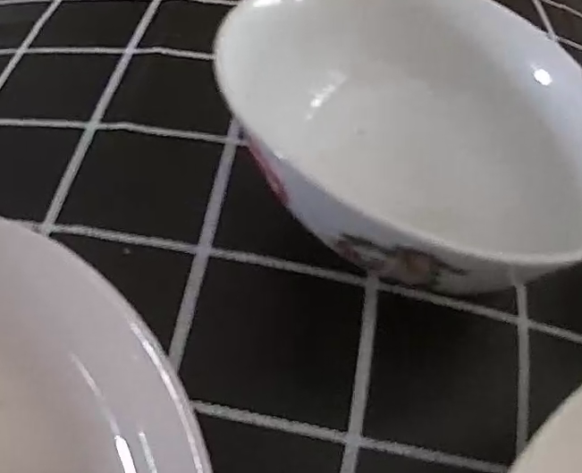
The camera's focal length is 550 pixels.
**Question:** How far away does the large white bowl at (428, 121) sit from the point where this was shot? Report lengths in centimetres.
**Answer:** 16.7 cm

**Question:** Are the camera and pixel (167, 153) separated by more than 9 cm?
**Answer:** yes

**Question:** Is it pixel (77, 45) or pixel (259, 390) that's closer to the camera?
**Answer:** pixel (259, 390)

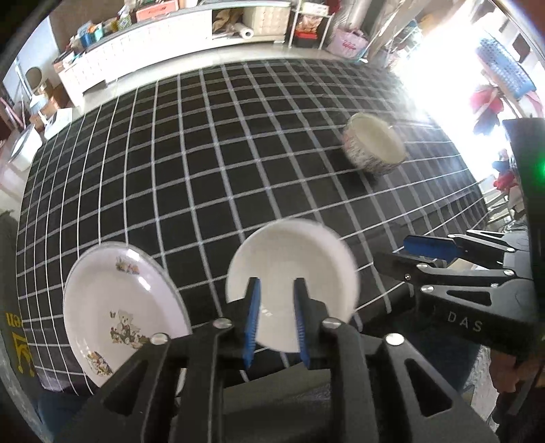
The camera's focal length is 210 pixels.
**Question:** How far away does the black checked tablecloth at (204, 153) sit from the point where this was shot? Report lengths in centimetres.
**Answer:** 26.1 cm

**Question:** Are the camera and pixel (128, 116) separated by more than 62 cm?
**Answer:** no

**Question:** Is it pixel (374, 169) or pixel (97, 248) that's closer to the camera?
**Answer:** pixel (97, 248)

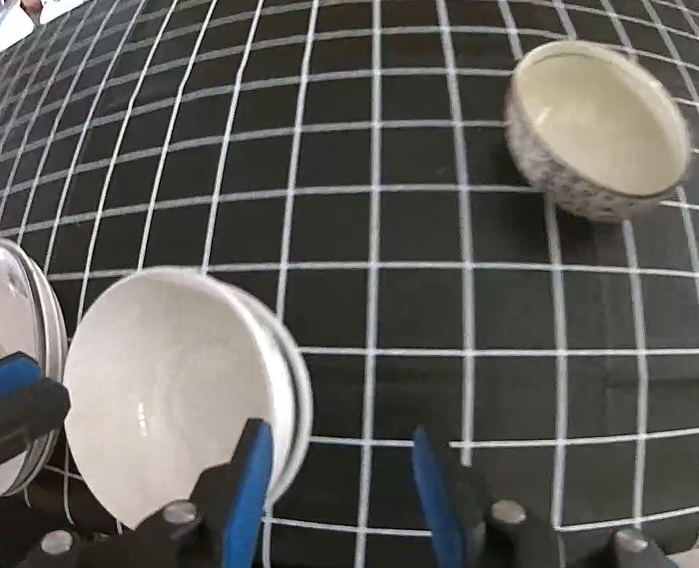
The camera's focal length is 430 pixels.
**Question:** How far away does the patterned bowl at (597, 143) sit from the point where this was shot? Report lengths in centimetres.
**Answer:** 19.4 cm

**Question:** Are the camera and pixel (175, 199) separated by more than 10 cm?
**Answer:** yes

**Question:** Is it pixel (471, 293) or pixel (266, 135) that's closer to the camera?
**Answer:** pixel (471, 293)

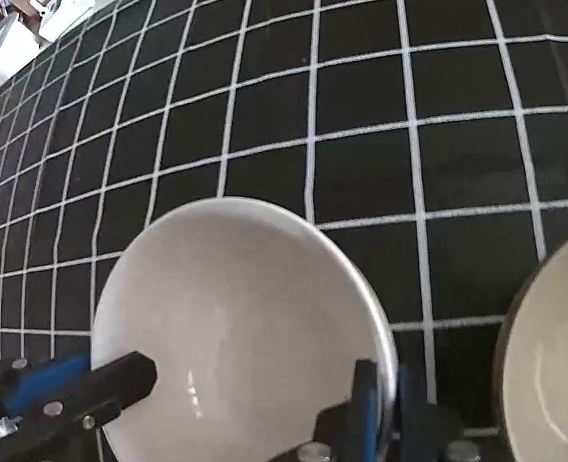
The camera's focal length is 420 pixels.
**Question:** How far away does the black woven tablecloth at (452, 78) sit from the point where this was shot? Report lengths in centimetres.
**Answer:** 17.0 cm

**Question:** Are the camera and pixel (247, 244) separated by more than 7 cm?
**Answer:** yes

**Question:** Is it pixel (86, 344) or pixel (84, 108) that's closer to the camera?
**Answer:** pixel (86, 344)

